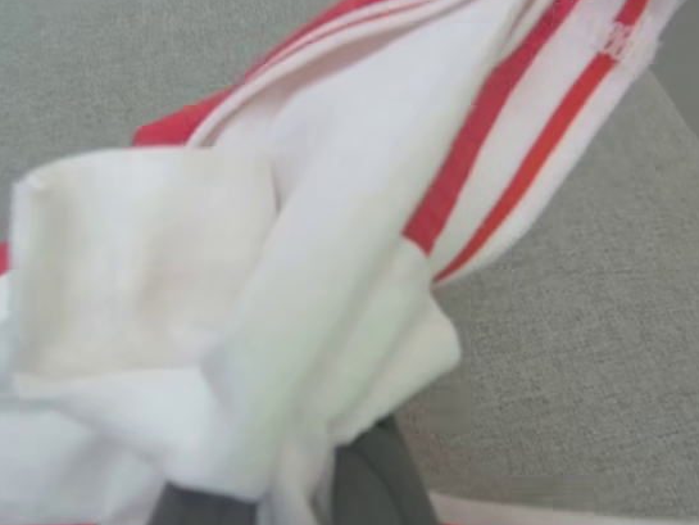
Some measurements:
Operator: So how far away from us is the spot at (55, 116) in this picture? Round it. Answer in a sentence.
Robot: Seen from the camera, the spot at (55, 116) lies at a depth of 28 cm.
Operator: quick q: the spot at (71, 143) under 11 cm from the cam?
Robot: No.
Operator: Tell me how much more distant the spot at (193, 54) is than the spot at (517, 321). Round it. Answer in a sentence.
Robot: The range offset of the spot at (193, 54) beyond the spot at (517, 321) is 6 cm.
